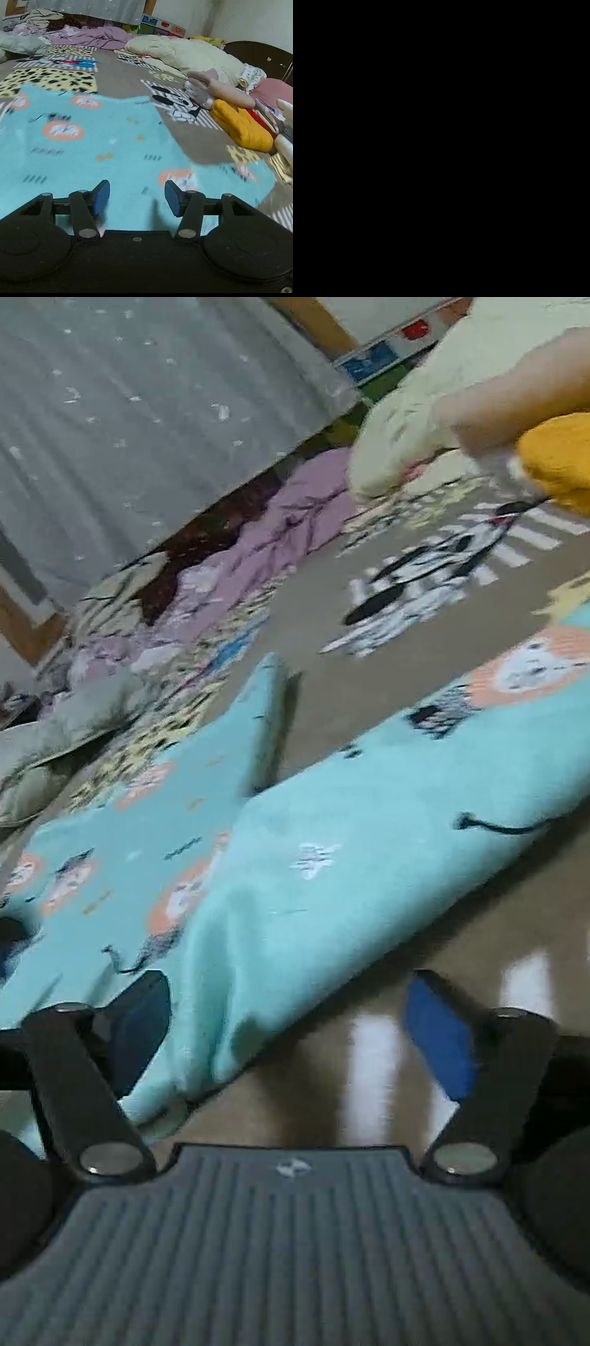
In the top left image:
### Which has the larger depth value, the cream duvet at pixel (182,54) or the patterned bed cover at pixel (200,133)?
Farther: the cream duvet

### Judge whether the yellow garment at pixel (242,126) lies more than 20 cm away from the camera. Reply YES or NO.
YES

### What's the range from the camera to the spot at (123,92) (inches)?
The depth is 17.5 in.

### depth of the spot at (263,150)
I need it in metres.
0.431 m or so.

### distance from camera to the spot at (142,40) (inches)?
It's roughly 39.1 in from the lens.

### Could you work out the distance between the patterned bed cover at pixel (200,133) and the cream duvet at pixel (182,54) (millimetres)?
690 mm

